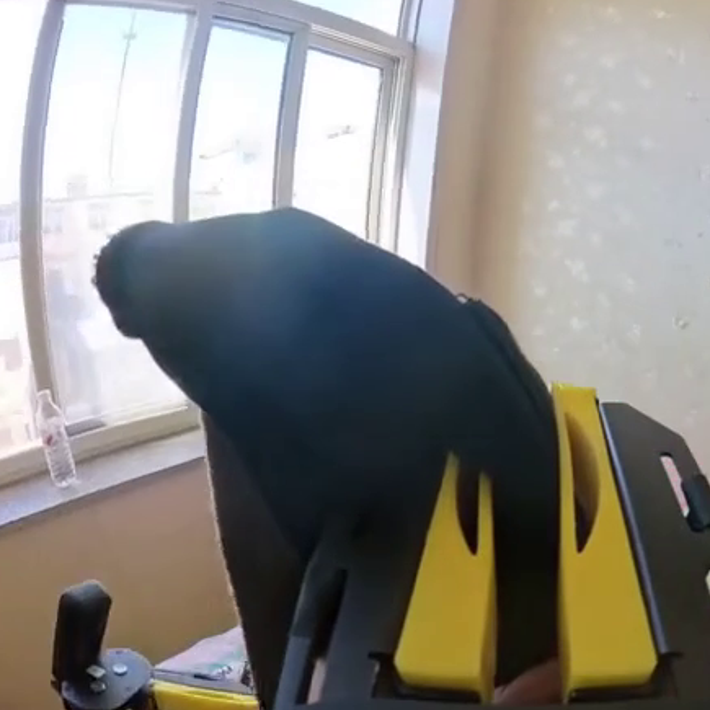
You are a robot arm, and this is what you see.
Work out how much farther the point at (376,100) lies from the camera than the point at (639,69) does. Reply in plain English.
Answer:
Estimated 0.6m.
Work out how much farther the point at (387,190) lies from the camera than the point at (689,255) does. Reply in plain English.
Answer:
Estimated 0.7m.
Work out how much farther the point at (340,134) lies from the camera than the point at (599,131) does. Reply in plain English.
Answer:
Estimated 0.4m.
